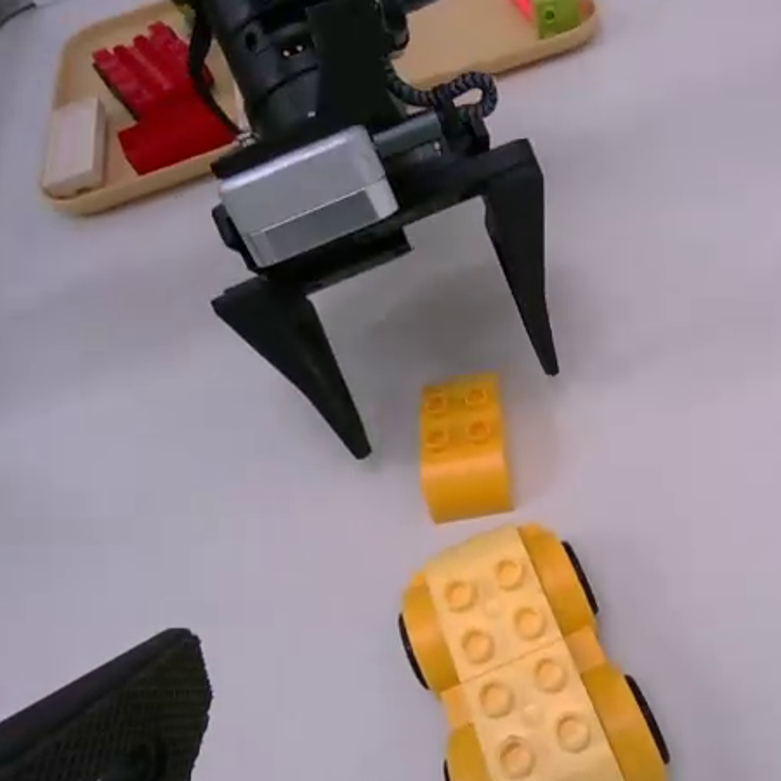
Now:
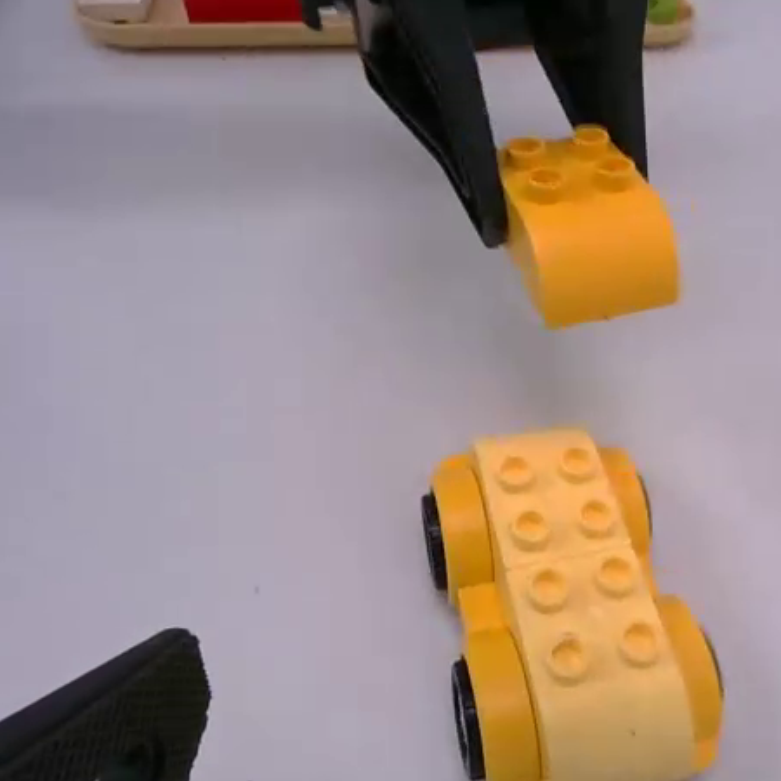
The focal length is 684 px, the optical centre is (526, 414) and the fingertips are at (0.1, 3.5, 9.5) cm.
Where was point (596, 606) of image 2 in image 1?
[534, 703]
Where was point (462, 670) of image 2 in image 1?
[446, 770]
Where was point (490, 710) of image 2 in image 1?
out of view
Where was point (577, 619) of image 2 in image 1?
[520, 718]
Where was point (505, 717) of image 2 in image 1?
out of view
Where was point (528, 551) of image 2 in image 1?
[477, 663]
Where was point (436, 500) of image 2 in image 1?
[405, 623]
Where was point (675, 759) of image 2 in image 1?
out of view
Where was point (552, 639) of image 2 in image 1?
[501, 744]
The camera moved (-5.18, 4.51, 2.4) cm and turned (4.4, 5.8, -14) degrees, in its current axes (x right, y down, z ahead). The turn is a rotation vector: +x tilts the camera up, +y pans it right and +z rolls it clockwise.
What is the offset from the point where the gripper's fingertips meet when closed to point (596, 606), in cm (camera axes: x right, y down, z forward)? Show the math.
In image 1: (534, 703)
Lens distortion: small
With the camera's turn undone = (534, 703) rotated by (-4.4, -5.8, 14) degrees = (384, 754)
Parallax in x = 384 − 596 = -212 px
Pixels from centre = 384 − 526 = -142 px
Depth = (focal length × move right − pixels from centre × move ahead) ÷ parallax = (684 × (-5.18) − (-142) × 2.4) ÷ (-212) = (-3543.12 − (-340.8)) ÷ (-212) = -3202.32 ÷ (-212) = 15.1 cm
Right of the camera = (x − centre x) × depth ÷ focal length = (596 − 526) × 15.1 ÷ 684 = 1.5 cm
Down from the camera = (y − centre y) × depth ÷ focal length = (606 − 414) × 15.1 ÷ 684 = 4.2 cm
From the fingertips = (right, down, depth) − fingertips = (1.5, 4.2, 15.1) − (0.1, 3.5, 9.5) = (1.4, 0.7, 5.6) cm
Between the fingers? no
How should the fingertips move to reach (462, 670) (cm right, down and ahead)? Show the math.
In image 1: (446, 770)
Lens distortion: small
With the camera's turn undone = (446, 770) rotated by (-4.4, -5.8, 14) degrees = (273, 808)
Parallax in x = 273 − 462 = -189 px
Pixels from centre = 273 − 526 = -253 px
Depth = (focal length × move right − pixels from centre × move ahead) ÷ parallax = (684 × (-5.18) − (-253) × 2.4) ÷ (-189) = (-3543.12 − (-607.2)) ÷ (-189) = -2935.92 ÷ (-189) = 15.5 cm
Right of the camera = (x − centre x) × depth ÷ focal length = (462 − 526) × 15.5 ÷ 684 = -1.5 cm
Down from the camera = (y − centre y) × depth ÷ focal length = (670 − 414) × 15.5 ÷ 684 = 5.8 cm
From the fingertips = (right, down, depth) − fingertips = (-1.5, 5.8, 15.5) − (0.1, 3.5, 9.5) = (-1.6, 2.3, 6.0) cm
Between the fingers? no
